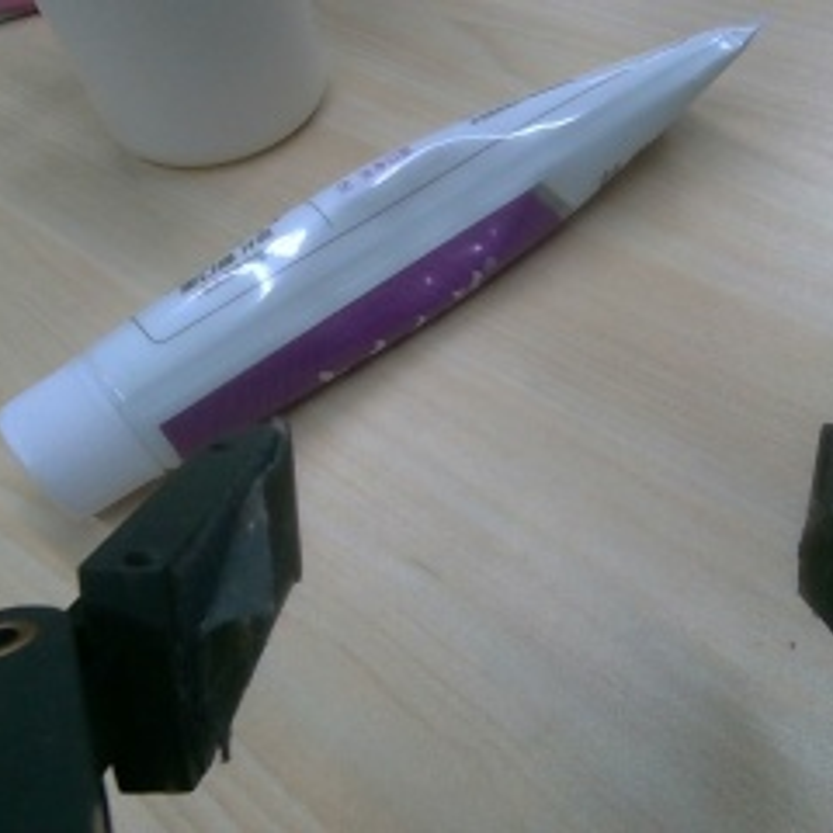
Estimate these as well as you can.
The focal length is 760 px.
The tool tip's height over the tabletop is 3.6 cm.
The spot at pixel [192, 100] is 2.3 cm above the tabletop.
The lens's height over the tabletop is 13.3 cm.
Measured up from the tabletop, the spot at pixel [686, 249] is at 0.0 cm.
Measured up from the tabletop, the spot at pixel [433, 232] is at 2.1 cm.
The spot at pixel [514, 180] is 2.3 cm above the tabletop.
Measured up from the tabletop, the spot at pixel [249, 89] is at 2.1 cm.
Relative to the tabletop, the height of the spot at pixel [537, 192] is 1.9 cm.
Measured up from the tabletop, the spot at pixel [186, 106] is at 2.1 cm.
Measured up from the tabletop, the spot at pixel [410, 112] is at 0.0 cm.
